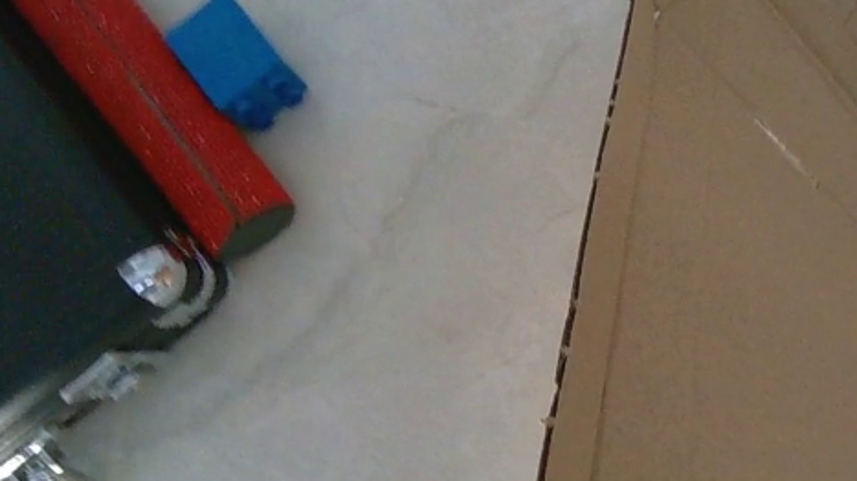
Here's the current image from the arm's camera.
- Suppose a robot must pull the paper box located at 782,412, not push it, so it lines up with the image centre. Which side of the paper box located at 782,412 should the gripper hold, left or right?
- Left
- Suppose I mirror this picture across its vertical axis. Would the red roll then appear on the left or right?
- Right
